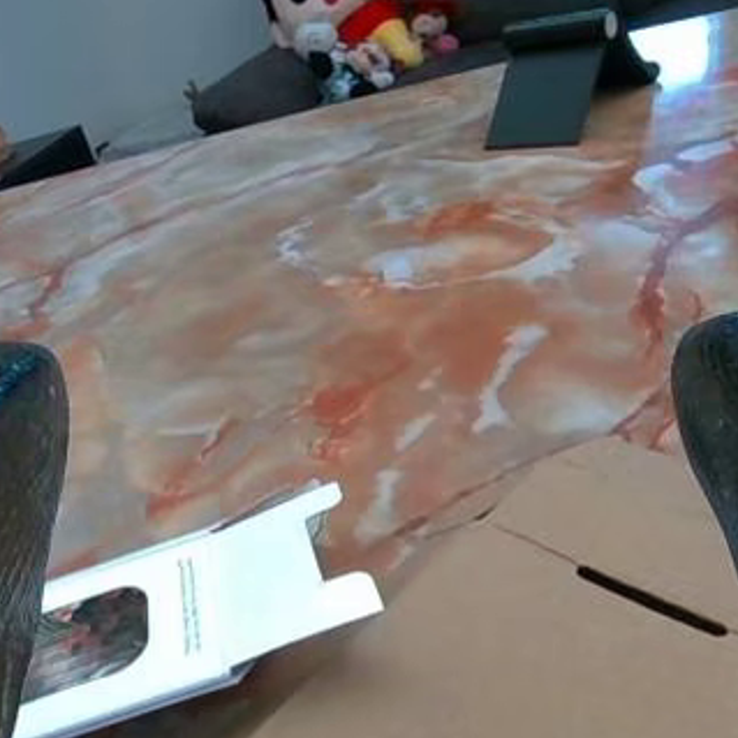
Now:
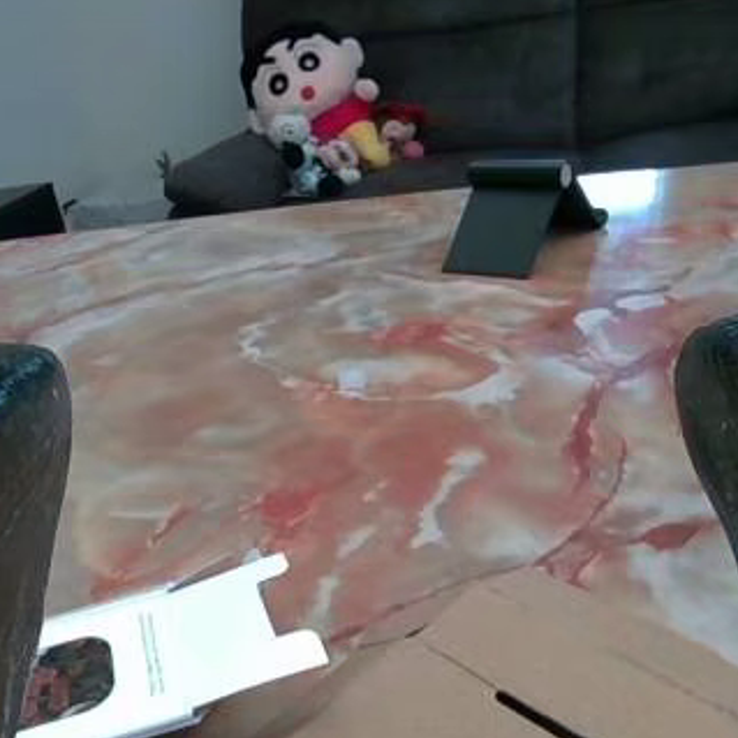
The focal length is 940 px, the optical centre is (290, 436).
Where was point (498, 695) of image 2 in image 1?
[580, 570]
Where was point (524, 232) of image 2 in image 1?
[569, 97]
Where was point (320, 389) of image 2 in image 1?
[365, 284]
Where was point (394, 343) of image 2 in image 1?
[439, 228]
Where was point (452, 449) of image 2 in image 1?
[510, 327]
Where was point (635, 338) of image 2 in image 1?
[701, 190]
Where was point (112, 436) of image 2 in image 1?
[154, 355]
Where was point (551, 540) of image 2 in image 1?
[625, 407]
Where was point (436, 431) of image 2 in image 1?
[491, 311]
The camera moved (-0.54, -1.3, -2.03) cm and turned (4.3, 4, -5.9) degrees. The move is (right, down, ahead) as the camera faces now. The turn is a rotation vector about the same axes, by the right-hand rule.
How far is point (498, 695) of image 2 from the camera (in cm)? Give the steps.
Same point in image 1: (580, 570)
Lens distortion: small
Without the rotation = (580, 570) rotated by (-4.3, -4, 5.9) degrees = (495, 665)
Shift in y = 665 - 695 = -30 px
Pixels from centre = 665 - 436 = 229 px
Depth = (focal length * move down - pixels from centre * move ahead) / shift = (940 * (-1.3) - 229 * (-2.03)) / (-30) = (-1222 - (-464.87)) / (-30) = -757.13 / (-30) = 25.2 cm
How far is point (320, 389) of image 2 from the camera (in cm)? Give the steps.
Same point in image 1: (365, 284)
Lens distortion: small
Without the rotation = (365, 284) rotated by (-4.3, -4, 5.9) degrees = (310, 361)
Shift in y = 361 - 389 = -28 px
Pixels from centre = 361 - 436 = -75 px
Depth = (focal length * move down - pixels from centre * move ahead) / shift = (940 * (-1.3) - (-75) * (-2.03)) / (-28) = (-1222 - 152.25) / (-28) = -1374.25 / (-28) = 49.1 cm
